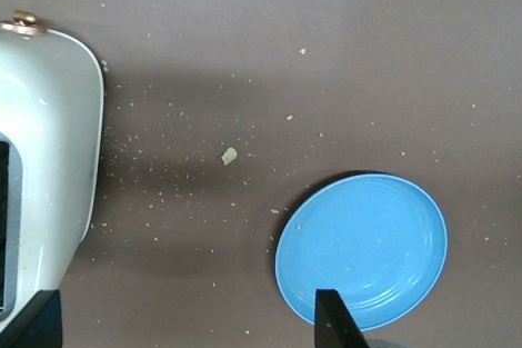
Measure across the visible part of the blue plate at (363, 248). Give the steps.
Actual span ≈ 19.5 cm
Edges: (279, 238), (444, 262)
Span in the image = √((444 - 279)² + (262 - 238)²) = 167 px
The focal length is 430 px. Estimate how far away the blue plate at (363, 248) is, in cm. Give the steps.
Distance from the camera = focal length · actual span / span in the image = 430 · 19.5 / 167 = 50.2 cm
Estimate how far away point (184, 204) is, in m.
0.468
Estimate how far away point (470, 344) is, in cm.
55.4
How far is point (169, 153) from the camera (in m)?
0.452
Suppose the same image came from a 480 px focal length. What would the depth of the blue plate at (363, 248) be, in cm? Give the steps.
Distance from the camera = focal length · actual span / span in the image = 480 · 19.5 / 167 = 56.0 cm
